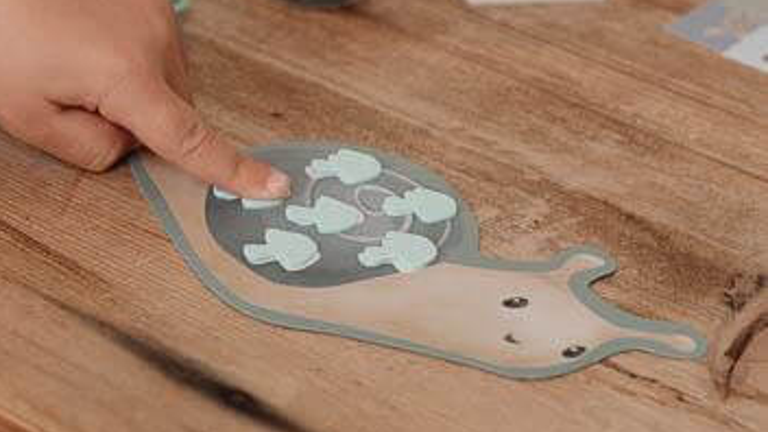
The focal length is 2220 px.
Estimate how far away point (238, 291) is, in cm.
67.8
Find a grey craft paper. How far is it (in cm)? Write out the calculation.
Position in the image: (396, 269)
Endpoints: (142, 190), (701, 352)
Span in pixels = √((701 - 142)² + (352 - 190)²) = 582 px
Physical span ≈ 18.0 cm
Distance from the camera = focal length · physical span / span in pixels = 2220 · 18.0 / 582 = 68.7 cm
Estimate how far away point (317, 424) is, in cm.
63.9
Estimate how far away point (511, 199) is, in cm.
71.4
